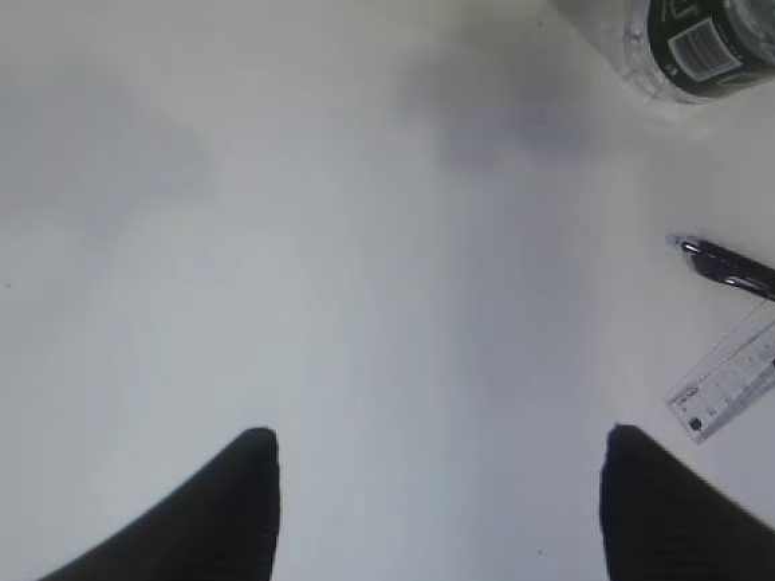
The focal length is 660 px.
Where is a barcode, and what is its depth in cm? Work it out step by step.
Position in the image: (699, 47)
Opposite edges: (689, 29), (717, 75)
Size in pixels = √((717 − 689)² + (75 − 29)²) = 54 px
True size ≈ 2.0 cm
Distance = focal length × true size ÷ size in pixels = 660 × 2.0 ÷ 54 = 24.4 cm
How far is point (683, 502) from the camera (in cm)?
9.0
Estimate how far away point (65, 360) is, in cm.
28.7
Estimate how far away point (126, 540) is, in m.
0.08
